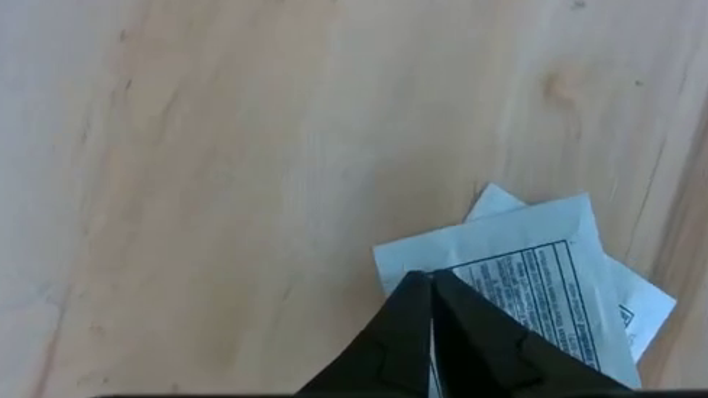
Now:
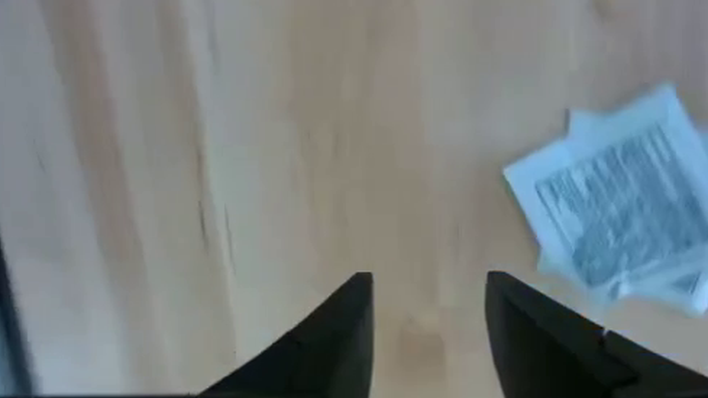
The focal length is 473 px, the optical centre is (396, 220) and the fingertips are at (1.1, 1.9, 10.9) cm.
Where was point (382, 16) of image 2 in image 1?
out of view
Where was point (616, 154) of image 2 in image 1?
[511, 262]
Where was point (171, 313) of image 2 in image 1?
out of view
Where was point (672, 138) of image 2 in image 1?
[579, 254]
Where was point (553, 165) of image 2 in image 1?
[437, 256]
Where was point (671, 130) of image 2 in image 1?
[579, 242]
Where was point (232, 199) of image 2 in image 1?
out of view
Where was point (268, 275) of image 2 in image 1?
out of view
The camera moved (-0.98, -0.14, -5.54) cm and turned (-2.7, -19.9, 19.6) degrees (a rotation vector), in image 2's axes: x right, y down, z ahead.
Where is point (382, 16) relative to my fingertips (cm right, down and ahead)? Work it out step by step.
In image 1: out of view, so can't triangulate
Depth by eye ~ 14.8 cm
Right of the camera = (x - centre x) * depth / focal length = (382 - 396) * 14.8 / 473 = -0.4 cm
Down from the camera = (y - centre y) * depth / focal length = (16 - 220) * 14.8 / 473 = -6.4 cm
Offset = (right, down, depth) - fingertips = (-0.4, -6.4, 14.8) - (1.1, 1.9, 10.9) = (-1.5, -8.3, 3.9) cm
Between the fingers? no
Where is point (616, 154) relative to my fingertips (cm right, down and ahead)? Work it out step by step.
In image 1: (511, 262)
Lens distortion: small
Without the rotation = (511, 262) rotated by (2.7, 19.9, -19.6) degrees = (711, 166)
Parallax in x = 711 - 616 = 95 px
Pixels from centre = 711 - 396 = 315 px
Depth = (focal length * move right - pixels from centre * move ahead) / parallax = (473 * (-0.98) - 315 * (-5.54)) / 95 = (-463.54 - (-1745.1)) / 95 = 1281.56 / 95 = 13.5 cm
Right of the camera = (x - centre x) * depth / focal length = (616 - 396) * 13.5 / 473 = 6.3 cm
Down from the camera = (y - centre y) * depth / focal length = (154 - 220) * 13.5 / 473 = -1.9 cm
Offset = (right, down, depth) - fingertips = (6.3, -1.9, 13.5) - (1.1, 1.9, 10.9) = (5.2, -3.8, 2.6) cm
Between the fingers? no
